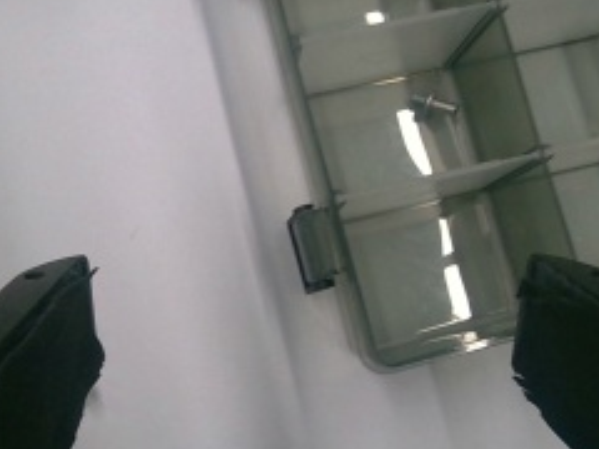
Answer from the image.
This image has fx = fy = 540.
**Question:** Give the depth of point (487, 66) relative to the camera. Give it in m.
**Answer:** 0.185

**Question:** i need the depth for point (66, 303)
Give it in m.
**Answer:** 0.080

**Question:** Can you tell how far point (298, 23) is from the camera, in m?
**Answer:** 0.208

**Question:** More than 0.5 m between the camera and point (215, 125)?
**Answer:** no

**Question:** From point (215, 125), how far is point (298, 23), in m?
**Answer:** 0.050

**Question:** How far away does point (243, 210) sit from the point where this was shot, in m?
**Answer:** 0.196

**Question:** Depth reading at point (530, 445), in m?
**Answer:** 0.194

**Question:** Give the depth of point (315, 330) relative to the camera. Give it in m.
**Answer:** 0.192

